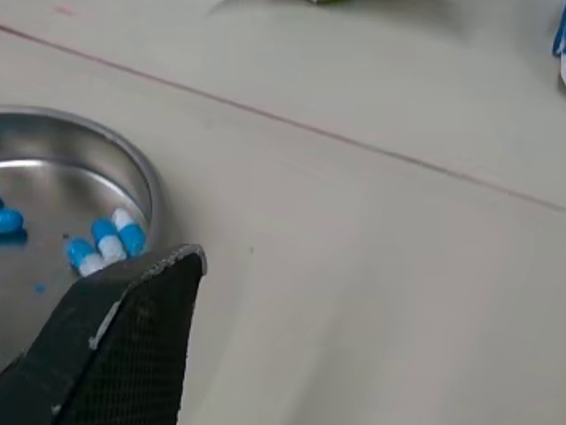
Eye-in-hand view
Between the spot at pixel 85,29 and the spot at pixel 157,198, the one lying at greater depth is the spot at pixel 85,29.
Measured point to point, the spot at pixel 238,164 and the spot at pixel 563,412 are 14.8 centimeters apart.
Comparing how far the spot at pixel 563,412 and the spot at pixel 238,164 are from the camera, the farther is the spot at pixel 238,164.
